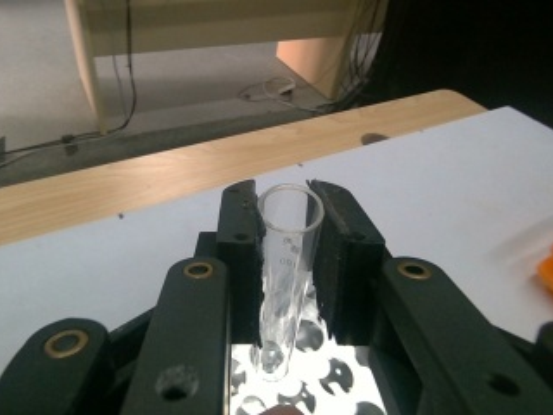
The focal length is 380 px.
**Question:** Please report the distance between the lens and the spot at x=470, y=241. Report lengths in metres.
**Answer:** 0.378 m.

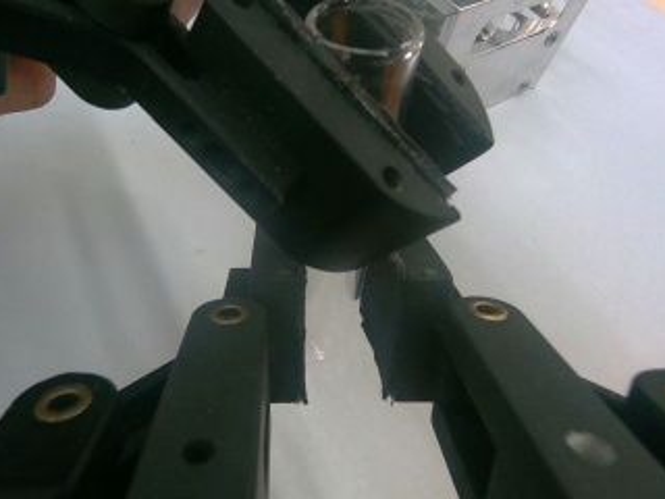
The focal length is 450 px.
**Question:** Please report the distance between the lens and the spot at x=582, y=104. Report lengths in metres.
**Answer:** 0.287 m.

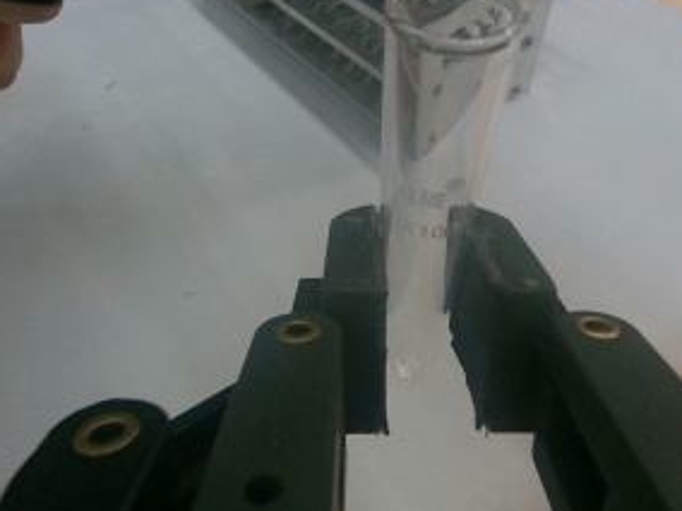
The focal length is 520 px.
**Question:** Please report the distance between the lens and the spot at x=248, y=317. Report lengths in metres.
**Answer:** 0.228 m.

